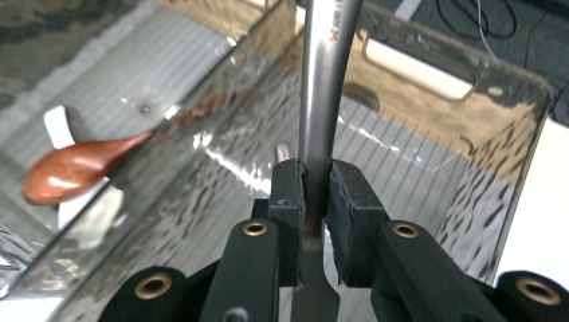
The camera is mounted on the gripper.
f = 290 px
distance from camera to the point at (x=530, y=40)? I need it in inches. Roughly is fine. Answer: about 46 inches
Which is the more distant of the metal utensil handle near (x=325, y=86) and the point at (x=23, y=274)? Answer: the point at (x=23, y=274)
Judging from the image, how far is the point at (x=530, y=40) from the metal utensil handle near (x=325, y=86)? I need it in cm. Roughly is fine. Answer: about 155 centimeters
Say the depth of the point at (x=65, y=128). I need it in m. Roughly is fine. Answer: about 0.23 meters
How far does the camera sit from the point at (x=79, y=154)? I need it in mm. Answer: about 206 millimeters
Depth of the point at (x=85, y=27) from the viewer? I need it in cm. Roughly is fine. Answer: about 26 centimeters
